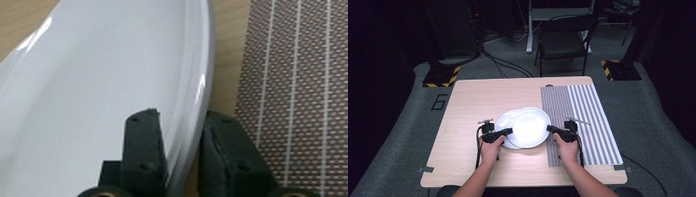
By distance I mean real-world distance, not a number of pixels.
[INFO] spatial distance pixel x=304, y=47 to pixel x=123, y=47: 9 centimeters.
[INFO] pixel x=304, y=47 depth from viewpoint: 17 centimeters.
[INFO] distance camera to pixel x=83, y=123: 20 centimeters.
[INFO] pixel x=54, y=75 range from camera: 24 centimeters.
[INFO] true distance pixel x=16, y=140 to pixel x=54, y=75: 5 centimeters.
[INFO] pixel x=181, y=171 z-depth: 9 centimeters.
[INFO] pixel x=123, y=47 depth: 20 centimeters.
